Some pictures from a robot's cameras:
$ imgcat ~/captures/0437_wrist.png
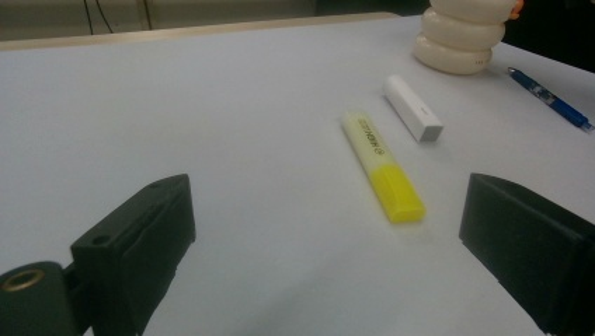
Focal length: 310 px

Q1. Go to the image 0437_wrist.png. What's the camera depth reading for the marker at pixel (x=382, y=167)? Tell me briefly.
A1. Roughly 216 millimetres from the viewpoint.

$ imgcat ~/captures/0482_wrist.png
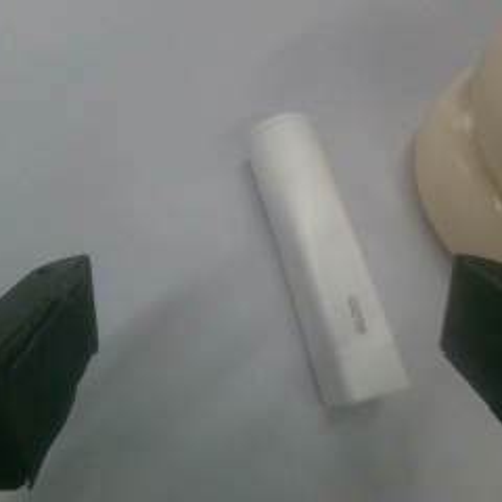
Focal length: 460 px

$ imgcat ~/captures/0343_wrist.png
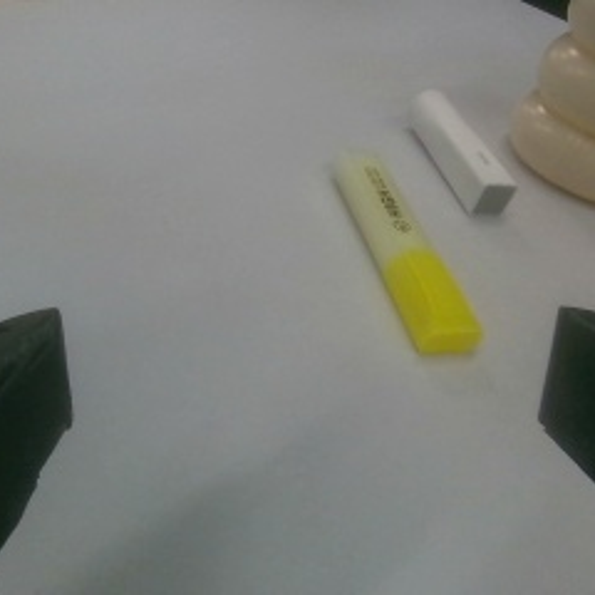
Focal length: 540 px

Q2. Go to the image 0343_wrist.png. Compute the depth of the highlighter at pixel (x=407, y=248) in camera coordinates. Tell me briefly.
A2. Somewhere near 213 millimetres.

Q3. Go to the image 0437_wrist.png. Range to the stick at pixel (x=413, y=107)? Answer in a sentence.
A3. It's 278 millimetres away.

